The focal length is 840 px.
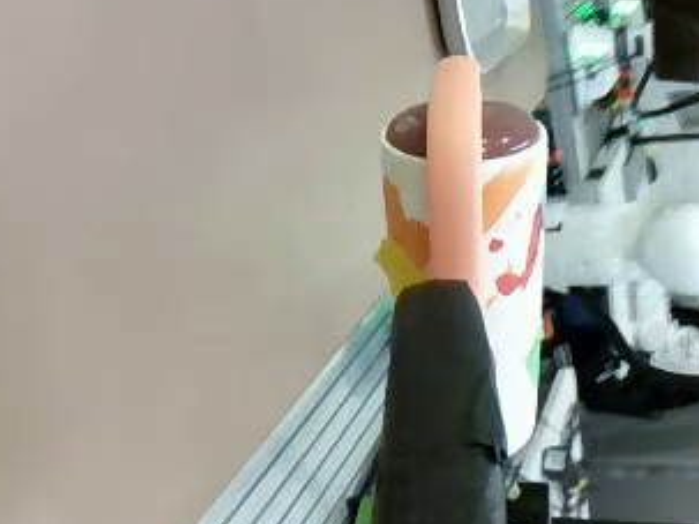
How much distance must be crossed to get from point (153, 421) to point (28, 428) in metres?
0.085

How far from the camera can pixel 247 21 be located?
19.40 inches

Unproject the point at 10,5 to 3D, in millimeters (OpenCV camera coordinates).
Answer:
(-146, -110, 329)

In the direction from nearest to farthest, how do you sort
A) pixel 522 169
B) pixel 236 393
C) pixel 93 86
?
pixel 522 169 < pixel 93 86 < pixel 236 393

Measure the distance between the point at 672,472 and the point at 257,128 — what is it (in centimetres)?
379.6

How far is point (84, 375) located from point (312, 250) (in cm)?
22.5

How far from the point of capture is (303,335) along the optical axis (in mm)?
551

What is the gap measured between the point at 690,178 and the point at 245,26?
3599 mm

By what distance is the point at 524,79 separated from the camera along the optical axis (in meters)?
1.075

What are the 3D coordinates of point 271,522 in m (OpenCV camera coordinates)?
(-0.073, 0.239, 0.743)

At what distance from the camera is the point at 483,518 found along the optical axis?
108mm

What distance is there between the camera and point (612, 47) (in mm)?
2137

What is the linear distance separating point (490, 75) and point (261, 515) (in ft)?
1.785

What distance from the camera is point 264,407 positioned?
20.02 inches

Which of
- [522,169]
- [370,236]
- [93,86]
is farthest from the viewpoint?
[370,236]

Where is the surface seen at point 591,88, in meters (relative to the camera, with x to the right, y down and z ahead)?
(0.668, -0.481, 2.219)

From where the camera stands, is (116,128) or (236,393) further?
(236,393)

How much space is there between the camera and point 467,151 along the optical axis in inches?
6.64

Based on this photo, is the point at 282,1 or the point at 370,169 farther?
the point at 370,169

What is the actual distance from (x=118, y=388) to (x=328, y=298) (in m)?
0.216

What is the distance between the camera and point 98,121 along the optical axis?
1.250ft

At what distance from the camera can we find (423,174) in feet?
0.581

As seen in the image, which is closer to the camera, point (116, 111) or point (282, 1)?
point (116, 111)
